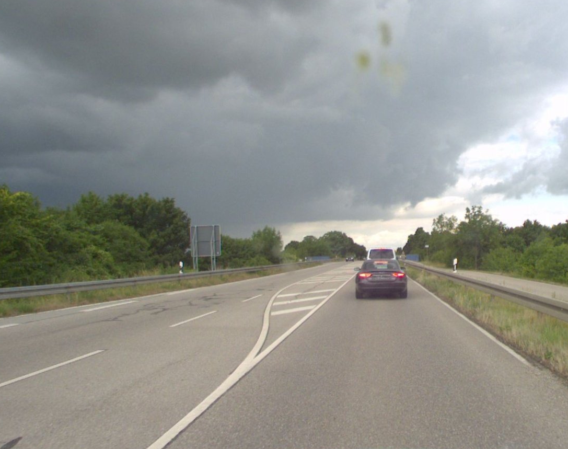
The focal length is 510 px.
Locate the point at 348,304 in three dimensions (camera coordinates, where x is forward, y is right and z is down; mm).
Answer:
(15461, 2102, 2474)

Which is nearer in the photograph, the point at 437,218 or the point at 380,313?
the point at 380,313

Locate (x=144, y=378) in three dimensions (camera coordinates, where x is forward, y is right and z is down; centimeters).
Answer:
(667, -168, 193)

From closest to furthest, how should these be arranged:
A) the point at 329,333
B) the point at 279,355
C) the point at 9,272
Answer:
the point at 279,355, the point at 329,333, the point at 9,272

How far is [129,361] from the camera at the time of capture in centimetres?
793

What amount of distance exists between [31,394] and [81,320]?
790cm

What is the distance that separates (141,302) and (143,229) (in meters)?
34.2

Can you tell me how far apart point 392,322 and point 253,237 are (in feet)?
198

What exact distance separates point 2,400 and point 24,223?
2436cm

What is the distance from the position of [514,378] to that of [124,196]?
49.7 metres

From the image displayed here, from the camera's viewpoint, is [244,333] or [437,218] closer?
[244,333]

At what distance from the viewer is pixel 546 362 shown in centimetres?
613

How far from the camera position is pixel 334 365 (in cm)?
686

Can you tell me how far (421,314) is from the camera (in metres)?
12.3

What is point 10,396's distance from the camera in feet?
20.0

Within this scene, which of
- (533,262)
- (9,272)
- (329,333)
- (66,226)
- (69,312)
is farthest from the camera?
(66,226)

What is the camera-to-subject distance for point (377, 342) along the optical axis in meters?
8.55

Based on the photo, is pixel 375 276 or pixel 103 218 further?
pixel 103 218

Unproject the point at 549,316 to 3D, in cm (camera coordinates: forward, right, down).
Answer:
(853, 490, 166)

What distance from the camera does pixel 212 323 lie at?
1195 centimetres

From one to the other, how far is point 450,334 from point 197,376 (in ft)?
15.8

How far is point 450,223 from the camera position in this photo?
58716mm

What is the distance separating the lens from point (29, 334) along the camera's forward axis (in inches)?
446
